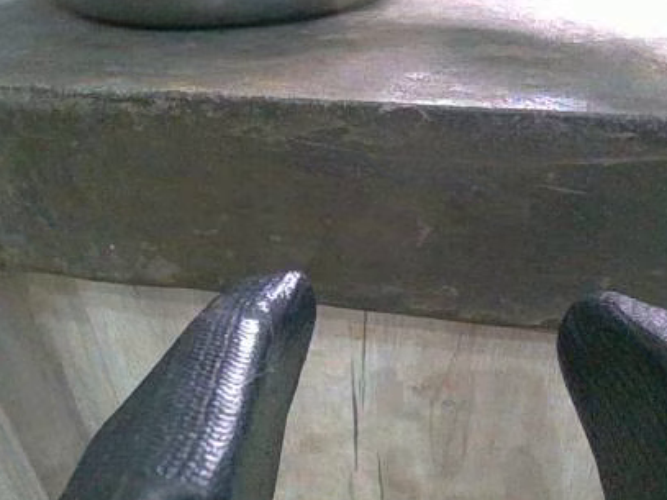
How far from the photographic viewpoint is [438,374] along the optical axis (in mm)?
263

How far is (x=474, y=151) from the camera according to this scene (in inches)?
7.19

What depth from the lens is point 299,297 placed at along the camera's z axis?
9.4 cm

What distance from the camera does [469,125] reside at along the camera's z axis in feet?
0.587

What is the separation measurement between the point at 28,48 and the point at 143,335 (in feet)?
0.389

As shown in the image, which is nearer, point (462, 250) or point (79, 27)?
point (462, 250)

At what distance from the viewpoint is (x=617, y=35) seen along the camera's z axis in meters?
0.222

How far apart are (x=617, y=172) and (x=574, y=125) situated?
0.018 metres

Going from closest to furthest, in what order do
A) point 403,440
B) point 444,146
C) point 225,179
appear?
point 444,146
point 225,179
point 403,440

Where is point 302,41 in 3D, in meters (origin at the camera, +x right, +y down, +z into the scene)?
(-0.011, -0.076, 0.241)

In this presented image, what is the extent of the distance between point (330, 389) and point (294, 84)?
0.455 ft

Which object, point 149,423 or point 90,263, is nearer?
point 149,423

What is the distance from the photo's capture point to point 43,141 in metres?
0.223

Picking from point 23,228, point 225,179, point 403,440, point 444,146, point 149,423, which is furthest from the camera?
point 403,440

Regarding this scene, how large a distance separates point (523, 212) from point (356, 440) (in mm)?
156

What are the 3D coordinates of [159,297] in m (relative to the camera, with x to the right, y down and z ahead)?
(-0.066, 0.018, 0.260)

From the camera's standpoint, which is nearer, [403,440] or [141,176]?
[141,176]

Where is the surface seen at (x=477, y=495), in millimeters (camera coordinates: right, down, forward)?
(66, 113, 303)

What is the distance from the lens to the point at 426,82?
0.194m

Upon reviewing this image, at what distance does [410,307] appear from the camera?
22.0 centimetres

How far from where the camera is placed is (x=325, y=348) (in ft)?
0.890

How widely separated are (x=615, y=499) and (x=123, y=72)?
0.642 feet

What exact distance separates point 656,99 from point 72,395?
0.913ft
